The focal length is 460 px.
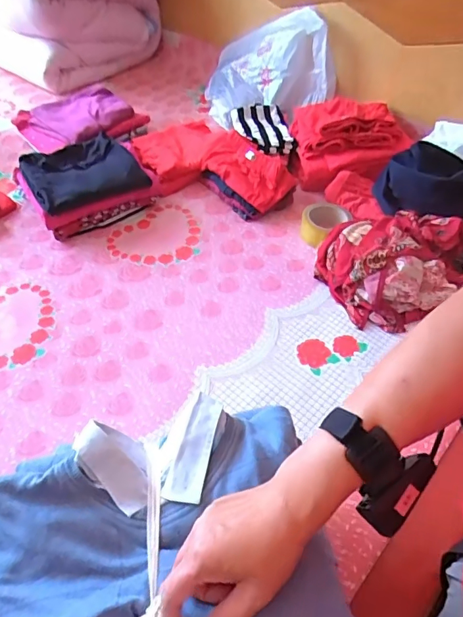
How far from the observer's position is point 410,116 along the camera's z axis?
1.111 m

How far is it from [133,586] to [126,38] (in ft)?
4.474

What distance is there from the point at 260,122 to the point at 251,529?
0.964 m

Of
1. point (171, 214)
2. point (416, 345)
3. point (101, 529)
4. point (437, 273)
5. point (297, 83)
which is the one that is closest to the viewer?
point (416, 345)

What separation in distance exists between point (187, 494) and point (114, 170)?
71.5 centimetres

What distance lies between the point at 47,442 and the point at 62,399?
6.5 cm

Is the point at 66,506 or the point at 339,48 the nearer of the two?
the point at 66,506

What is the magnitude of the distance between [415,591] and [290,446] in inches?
12.32

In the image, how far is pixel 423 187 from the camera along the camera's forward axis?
2.706 feet

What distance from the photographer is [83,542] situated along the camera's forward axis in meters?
0.413

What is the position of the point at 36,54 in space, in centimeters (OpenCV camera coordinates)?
(-52.1, -67.9, 122.1)

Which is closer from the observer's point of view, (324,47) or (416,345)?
(416,345)

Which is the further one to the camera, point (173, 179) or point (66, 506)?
point (173, 179)

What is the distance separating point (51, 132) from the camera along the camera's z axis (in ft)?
3.316

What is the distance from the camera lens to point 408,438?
0.369m

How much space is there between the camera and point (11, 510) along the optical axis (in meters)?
0.419

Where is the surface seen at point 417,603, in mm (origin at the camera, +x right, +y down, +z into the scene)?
(234, 370, 573)

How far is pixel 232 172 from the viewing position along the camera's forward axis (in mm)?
940

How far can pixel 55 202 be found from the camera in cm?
83.6

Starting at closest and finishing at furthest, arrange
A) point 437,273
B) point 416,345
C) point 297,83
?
point 416,345 < point 437,273 < point 297,83

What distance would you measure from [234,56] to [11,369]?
37.96 inches

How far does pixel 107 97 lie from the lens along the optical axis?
3.508 feet

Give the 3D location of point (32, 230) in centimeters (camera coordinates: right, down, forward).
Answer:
(-38.7, -15.2, 89.1)
